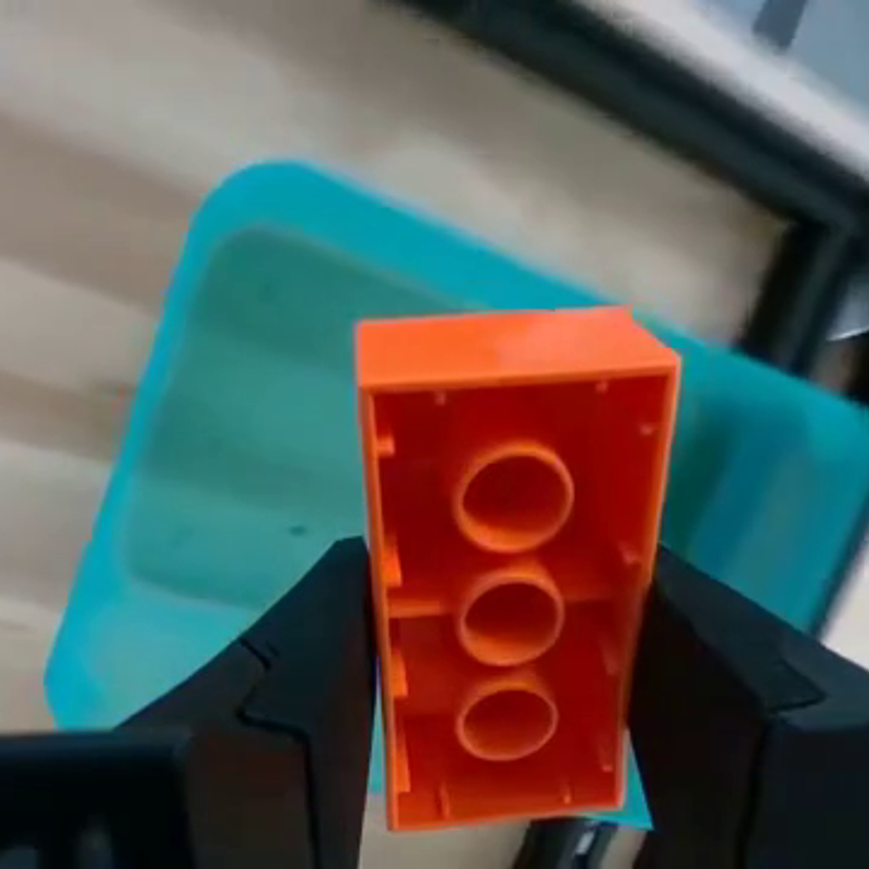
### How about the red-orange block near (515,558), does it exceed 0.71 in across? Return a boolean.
true

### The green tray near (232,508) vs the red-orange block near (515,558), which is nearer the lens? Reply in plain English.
Between the green tray near (232,508) and the red-orange block near (515,558), the lens is nearest to the red-orange block.

